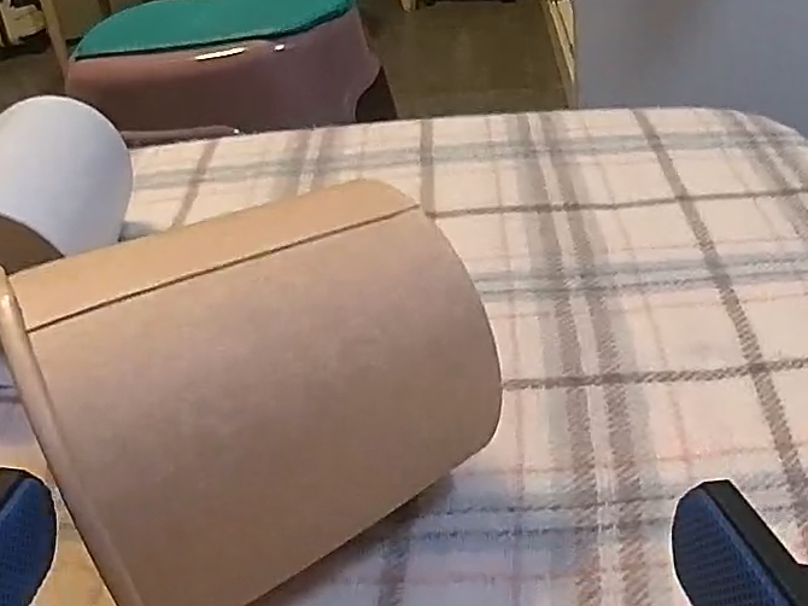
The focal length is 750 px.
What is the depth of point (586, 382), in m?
0.201
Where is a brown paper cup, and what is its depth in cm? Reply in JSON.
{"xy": [236, 392], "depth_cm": 12.0}
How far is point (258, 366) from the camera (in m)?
0.124
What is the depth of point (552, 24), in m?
1.727
